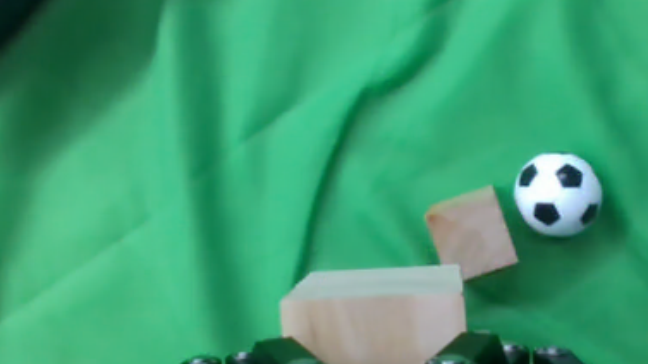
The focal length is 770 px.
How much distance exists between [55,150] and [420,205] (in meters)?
0.174

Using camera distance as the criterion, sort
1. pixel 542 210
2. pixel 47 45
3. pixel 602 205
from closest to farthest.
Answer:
pixel 542 210 < pixel 602 205 < pixel 47 45

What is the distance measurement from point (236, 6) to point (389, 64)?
0.251 ft

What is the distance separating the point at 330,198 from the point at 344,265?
31 mm

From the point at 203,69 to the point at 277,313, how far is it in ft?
0.382

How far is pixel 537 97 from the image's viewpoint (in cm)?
33.0

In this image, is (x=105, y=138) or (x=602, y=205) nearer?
(x=602, y=205)

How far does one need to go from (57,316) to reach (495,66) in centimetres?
23.3

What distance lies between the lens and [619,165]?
12.76 inches

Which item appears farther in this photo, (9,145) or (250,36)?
(9,145)

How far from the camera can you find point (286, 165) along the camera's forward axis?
35.5 cm

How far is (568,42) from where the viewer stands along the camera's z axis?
0.327m

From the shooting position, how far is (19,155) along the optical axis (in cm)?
38.2

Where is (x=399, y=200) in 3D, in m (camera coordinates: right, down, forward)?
(0.034, 0.008, 0.345)

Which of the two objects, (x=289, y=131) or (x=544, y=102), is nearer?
(x=544, y=102)

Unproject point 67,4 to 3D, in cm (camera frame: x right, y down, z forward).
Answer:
(-12.0, -8.4, 37.5)

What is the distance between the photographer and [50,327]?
381 mm

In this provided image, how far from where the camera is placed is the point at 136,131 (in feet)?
1.212

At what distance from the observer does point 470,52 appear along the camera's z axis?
1.102 feet

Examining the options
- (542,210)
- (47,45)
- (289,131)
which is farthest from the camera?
(47,45)

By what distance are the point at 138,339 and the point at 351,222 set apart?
0.370 feet

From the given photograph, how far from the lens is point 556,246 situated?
0.331m

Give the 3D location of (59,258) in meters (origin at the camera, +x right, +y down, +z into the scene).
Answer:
(-0.123, 0.035, 0.379)
